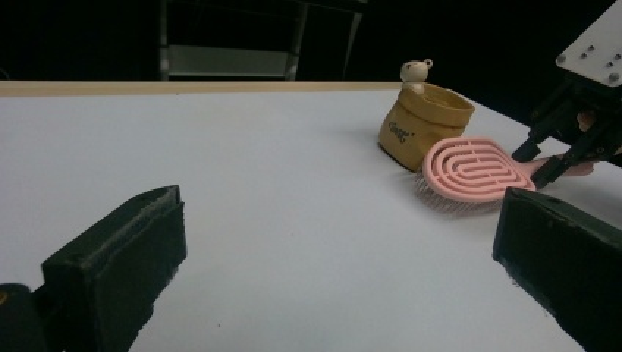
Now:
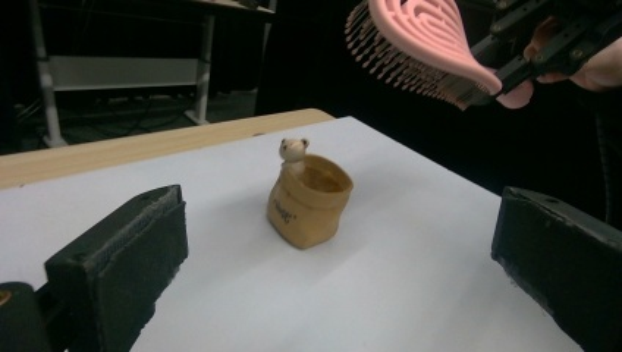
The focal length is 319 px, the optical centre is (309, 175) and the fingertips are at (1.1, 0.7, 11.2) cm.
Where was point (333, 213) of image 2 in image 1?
[454, 131]
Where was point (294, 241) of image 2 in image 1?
[405, 162]
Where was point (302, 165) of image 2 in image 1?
[422, 87]
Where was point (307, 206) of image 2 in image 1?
[428, 121]
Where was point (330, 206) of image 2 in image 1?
[452, 122]
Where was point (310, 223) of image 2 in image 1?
[428, 141]
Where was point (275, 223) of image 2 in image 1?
[386, 148]
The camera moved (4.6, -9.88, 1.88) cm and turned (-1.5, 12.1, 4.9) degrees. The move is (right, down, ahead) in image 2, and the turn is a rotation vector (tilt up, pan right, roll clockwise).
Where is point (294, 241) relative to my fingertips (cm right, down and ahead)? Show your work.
Match in image 1: (405, 162)
Lens distortion: small
With the camera's turn undone = (405, 162) rotated by (1.5, -12.1, -4.9) degrees = (333, 149)
Shift in y = 149 − 241 = -92 px
Pixels from centre = 149 − 175 = -26 px
Depth = (focal length × move down − pixels from centre × move ahead) / shift = (319 × (-9.88) − (-26) × 1.88) / (-92) = (-3151.72 − (-48.88)) / (-92) = -3102.84 / (-92) = 33.7 cm
Right of the camera = (x − centre x) × depth / focal length = (294 − 309) × 33.7 / 319 = -1.6 cm
Down from the camera = (y − centre y) × depth / focal length = (241 − 175) × 33.7 / 319 = 7.0 cm
Offset = (right, down, depth) − fingertips = (-1.6, 7.0, 33.7) − (1.1, 0.7, 11.2) = (-2.7, 6.3, 22.5) cm
Is that point where the fingertips would close? no
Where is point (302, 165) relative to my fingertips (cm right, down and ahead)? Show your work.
Match in image 1: (422, 87)
Lens distortion: small
With the camera's turn undone = (422, 87) rotated by (1.5, -12.1, -4.9) degrees = (343, 76)
Shift in y = 76 − 165 = -89 px
Pixels from centre = 76 − 175 = -99 px
Depth = (focal length × move down − pixels from centre × move ahead) / shift = (319 × (-9.88) − (-99) × 1.88) / (-89) = (-3151.72 − (-186.12)) / (-89) = -2965.6 / (-89) = 33.3 cm
Right of the camera = (x − centre x) × depth / focal length = (302 − 309) × 33.3 / 319 = -0.7 cm
Down from the camera = (y − centre y) × depth / focal length = (165 − 175) × 33.3 / 319 = -1.0 cm
Offset = (right, down, depth) − fingertips = (-0.7, -1.0, 33.3) − (1.1, 0.7, 11.2) = (-1.8, -1.7, 22.1) cm
Is that point where the fingertips would close? no
